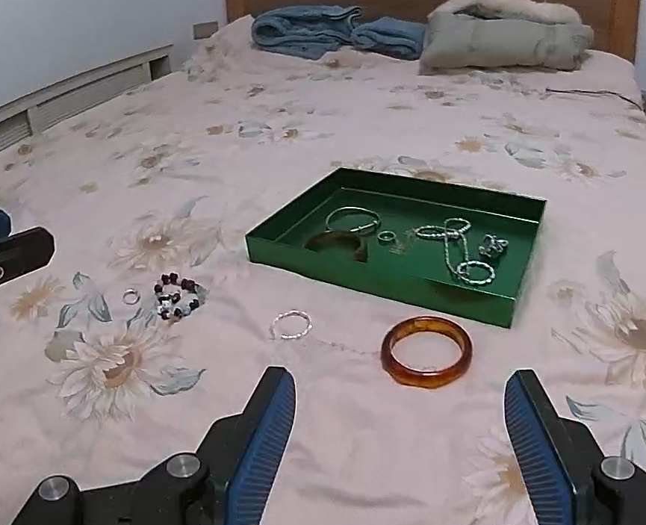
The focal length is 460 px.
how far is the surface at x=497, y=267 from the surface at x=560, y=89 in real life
99.9 centimetres.
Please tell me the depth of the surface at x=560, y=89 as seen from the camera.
115.8 centimetres.
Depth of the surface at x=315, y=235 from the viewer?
54.2 centimetres.
